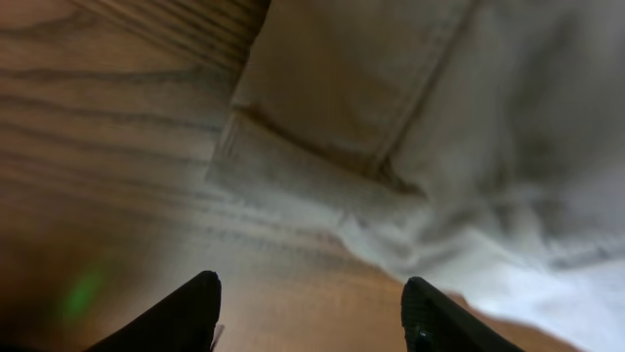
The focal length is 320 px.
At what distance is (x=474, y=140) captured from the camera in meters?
0.100

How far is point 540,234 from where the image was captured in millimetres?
118

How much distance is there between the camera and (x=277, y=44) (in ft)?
0.285

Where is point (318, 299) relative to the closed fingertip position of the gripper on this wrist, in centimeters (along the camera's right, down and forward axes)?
(0.3, 2.5, 5.5)

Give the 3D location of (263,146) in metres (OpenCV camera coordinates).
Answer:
(-0.016, -0.010, 0.100)

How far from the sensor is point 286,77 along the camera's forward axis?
0.091 meters

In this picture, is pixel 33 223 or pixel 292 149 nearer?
pixel 292 149

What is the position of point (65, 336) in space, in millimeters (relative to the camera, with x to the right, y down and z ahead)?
(-142, 91, 180)

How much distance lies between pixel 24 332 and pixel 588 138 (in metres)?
0.281

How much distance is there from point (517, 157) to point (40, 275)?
209 mm

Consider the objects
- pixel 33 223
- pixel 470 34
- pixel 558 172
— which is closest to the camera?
pixel 470 34

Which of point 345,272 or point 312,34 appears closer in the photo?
point 312,34

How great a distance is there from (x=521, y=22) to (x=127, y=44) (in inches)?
4.26

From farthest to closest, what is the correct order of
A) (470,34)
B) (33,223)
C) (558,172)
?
(33,223), (558,172), (470,34)

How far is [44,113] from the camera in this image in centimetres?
10.3

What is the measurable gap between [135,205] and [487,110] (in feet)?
0.424

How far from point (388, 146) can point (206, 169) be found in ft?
0.208

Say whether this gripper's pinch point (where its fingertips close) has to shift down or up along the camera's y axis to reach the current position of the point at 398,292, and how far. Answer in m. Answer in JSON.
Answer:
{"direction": "down", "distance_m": 0.020}

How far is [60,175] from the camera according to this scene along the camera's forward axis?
0.382 feet

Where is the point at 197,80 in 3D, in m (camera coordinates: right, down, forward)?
(-0.035, -0.029, 0.095)

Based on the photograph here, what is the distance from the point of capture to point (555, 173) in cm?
10.6

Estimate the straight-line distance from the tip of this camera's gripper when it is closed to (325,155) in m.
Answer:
0.041

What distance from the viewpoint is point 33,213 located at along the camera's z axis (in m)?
0.127

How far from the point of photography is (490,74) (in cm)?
8.9

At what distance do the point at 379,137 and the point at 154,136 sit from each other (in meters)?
0.074

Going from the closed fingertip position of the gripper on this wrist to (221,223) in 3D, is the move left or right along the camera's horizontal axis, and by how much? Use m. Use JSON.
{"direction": "left", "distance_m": 0.036}
